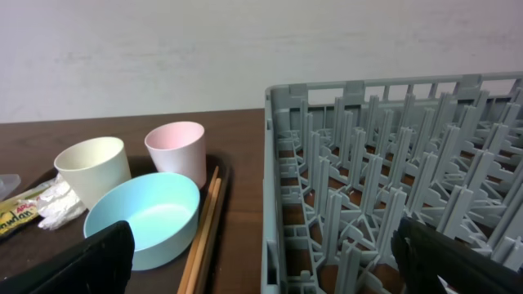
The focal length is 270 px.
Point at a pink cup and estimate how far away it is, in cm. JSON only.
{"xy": [167, 139], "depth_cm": 37.0}
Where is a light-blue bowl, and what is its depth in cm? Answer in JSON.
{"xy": [153, 201], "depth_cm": 33.5}
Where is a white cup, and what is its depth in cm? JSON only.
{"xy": [91, 178], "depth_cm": 30.1}
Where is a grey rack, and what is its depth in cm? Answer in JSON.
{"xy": [374, 160], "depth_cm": 26.9}
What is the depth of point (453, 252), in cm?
6.4
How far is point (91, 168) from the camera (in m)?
0.294
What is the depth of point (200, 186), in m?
0.376
